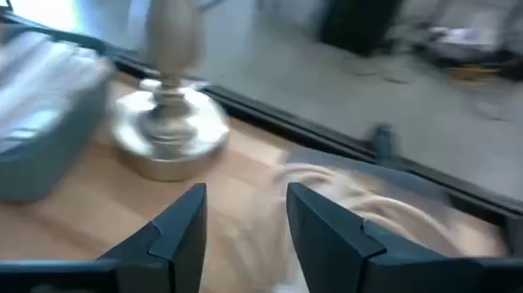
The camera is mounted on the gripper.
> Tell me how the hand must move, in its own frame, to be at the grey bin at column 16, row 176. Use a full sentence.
The fingertips will meet the grey bin at column 16, row 176 after a gripper-frame move of 184 millimetres to the left, 52 millimetres down and 127 millimetres forward.
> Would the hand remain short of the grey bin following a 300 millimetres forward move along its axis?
No.
